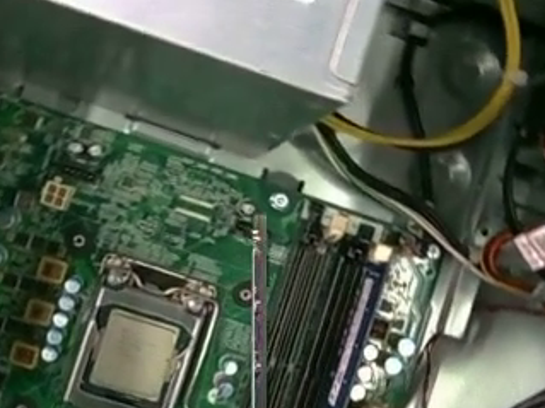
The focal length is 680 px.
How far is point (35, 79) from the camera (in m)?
0.283
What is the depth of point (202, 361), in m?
0.287
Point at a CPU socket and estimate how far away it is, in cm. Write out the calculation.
Pixel: (151, 316)
Opposite edges: (84, 333), (199, 367)
Size in pixels = sqrt((199 - 84)^2 + (367 - 333)^2) = 120 px
Actual size ≈ 5.0 cm
Depth = focal length * actual size / size in pixels = 680 * 5.0 / 120 = 28.3 cm
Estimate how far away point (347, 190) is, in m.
0.308
